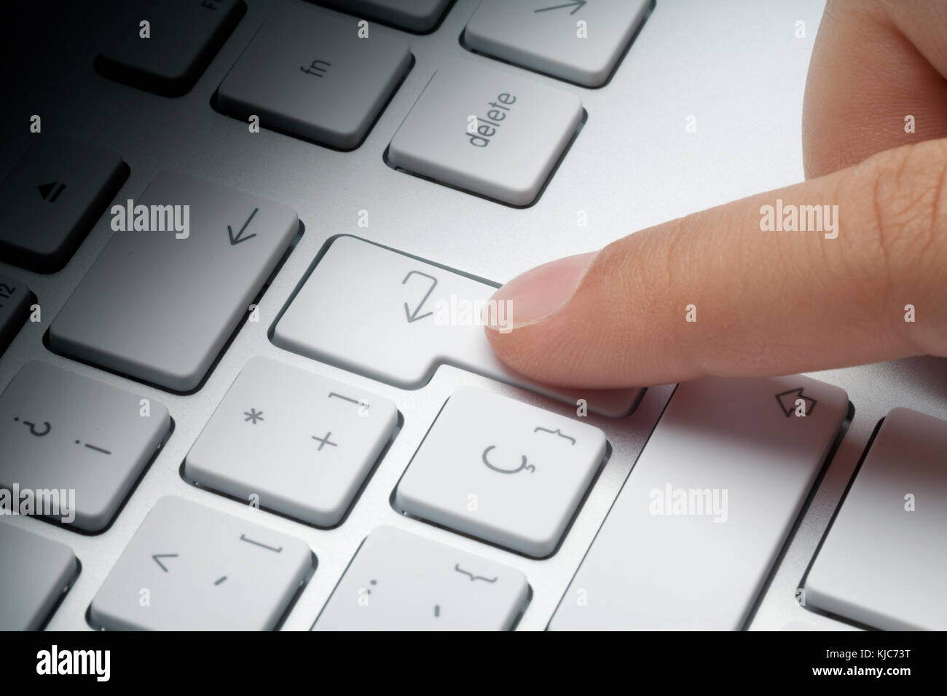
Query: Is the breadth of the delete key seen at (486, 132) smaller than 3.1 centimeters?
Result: yes
